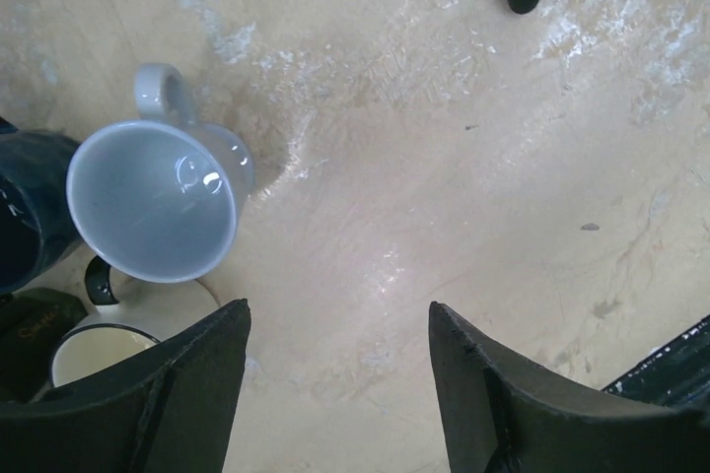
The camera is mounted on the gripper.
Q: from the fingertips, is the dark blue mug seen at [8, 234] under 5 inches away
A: no
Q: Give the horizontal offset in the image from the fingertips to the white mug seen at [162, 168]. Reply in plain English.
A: Roughly 4.4 inches to the left for the white mug seen at [162, 168].
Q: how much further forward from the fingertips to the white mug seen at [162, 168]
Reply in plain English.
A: 4.8 inches or so.
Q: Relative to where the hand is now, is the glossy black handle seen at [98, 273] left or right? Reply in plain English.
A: I'm going with left.
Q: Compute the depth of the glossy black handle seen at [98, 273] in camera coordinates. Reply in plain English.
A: The glossy black handle seen at [98, 273] sits about 10.0 inches away.
